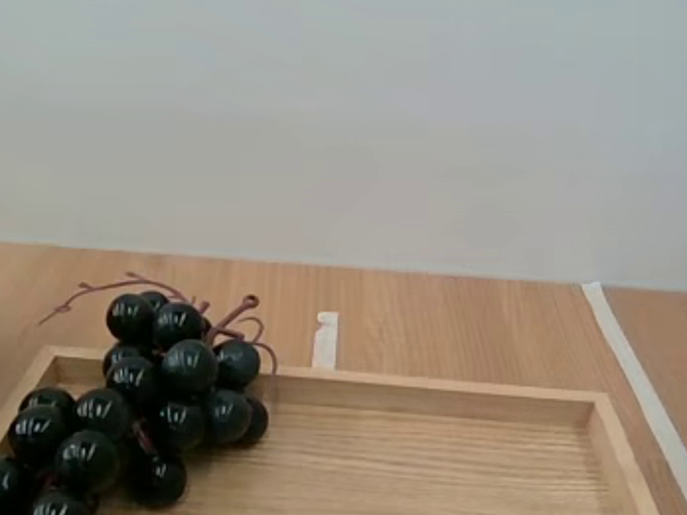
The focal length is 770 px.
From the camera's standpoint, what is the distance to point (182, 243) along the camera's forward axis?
1.596 feet

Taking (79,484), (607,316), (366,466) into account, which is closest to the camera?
(79,484)

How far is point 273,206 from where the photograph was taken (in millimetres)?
473

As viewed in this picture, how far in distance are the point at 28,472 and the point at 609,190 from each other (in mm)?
358

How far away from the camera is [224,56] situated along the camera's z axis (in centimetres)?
43.3

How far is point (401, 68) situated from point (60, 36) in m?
0.188

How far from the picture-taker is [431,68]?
1.423 feet

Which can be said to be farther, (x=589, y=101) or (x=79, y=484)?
(x=589, y=101)

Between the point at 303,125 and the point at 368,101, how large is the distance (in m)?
0.039

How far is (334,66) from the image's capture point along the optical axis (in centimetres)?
43.4

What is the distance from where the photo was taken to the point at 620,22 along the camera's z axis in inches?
16.55

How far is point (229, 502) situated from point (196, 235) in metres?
0.229

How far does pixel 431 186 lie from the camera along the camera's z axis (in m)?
0.465

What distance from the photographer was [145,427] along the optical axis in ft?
0.913

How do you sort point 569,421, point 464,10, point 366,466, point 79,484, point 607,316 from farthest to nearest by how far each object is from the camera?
point 607,316 > point 464,10 > point 569,421 > point 366,466 > point 79,484

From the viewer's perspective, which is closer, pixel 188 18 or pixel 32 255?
pixel 188 18

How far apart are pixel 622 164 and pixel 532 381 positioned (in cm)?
14.8

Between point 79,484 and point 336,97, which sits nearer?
point 79,484

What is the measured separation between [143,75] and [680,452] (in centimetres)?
34.1

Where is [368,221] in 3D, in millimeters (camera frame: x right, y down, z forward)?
(14, -21, 476)

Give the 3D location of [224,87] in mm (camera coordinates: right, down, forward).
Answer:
(-68, -94, 441)

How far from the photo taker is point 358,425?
0.335 meters

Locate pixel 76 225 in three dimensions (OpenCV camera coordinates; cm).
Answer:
(-17.0, -2.0, 48.3)
